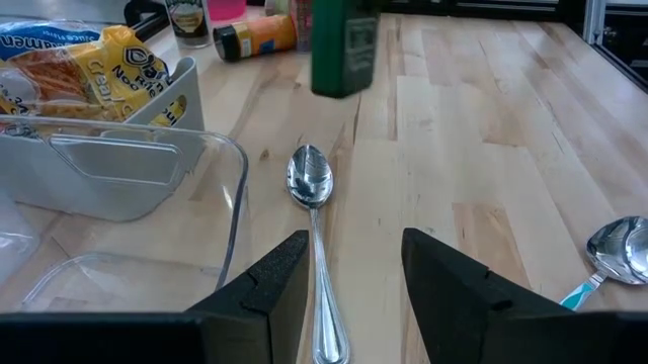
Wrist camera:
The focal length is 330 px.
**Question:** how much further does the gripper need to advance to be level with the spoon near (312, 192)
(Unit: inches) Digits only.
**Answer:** 5.9

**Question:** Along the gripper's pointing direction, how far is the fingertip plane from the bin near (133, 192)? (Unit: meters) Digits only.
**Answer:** 0.126

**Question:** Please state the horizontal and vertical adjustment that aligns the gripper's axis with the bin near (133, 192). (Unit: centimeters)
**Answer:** left 15.3 / down 3.1

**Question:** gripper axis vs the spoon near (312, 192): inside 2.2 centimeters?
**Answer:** no

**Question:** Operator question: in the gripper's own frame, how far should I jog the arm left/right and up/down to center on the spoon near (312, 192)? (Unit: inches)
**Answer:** left 0.9 / down 1.6

